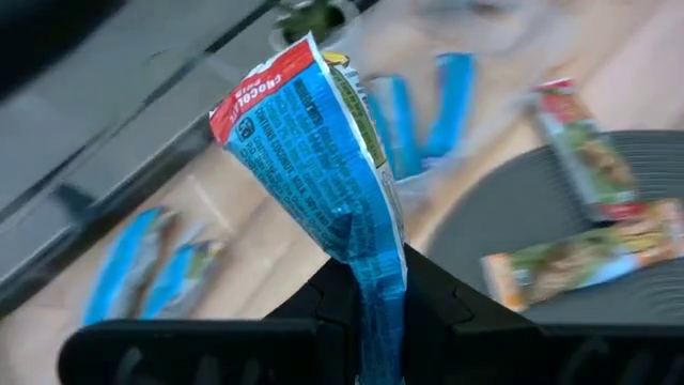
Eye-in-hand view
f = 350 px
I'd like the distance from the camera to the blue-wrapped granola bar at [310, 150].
Roughly 7.9 cm from the viewpoint.
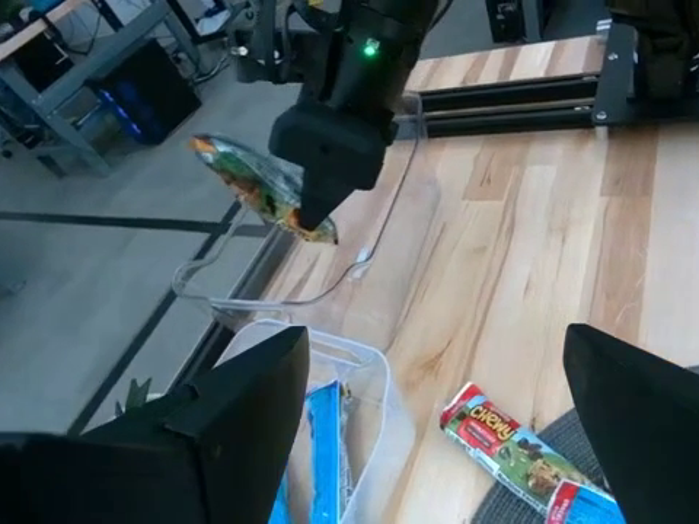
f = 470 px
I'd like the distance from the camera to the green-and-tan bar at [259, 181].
Roughly 32.7 cm from the viewpoint.
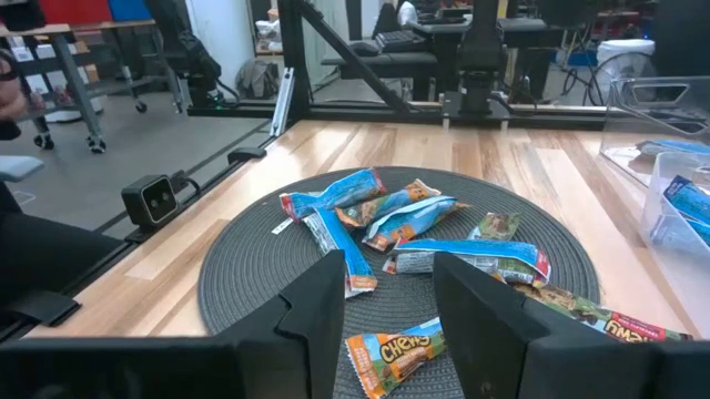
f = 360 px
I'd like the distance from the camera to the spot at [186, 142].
Roughly 339.2 cm from the viewpoint.
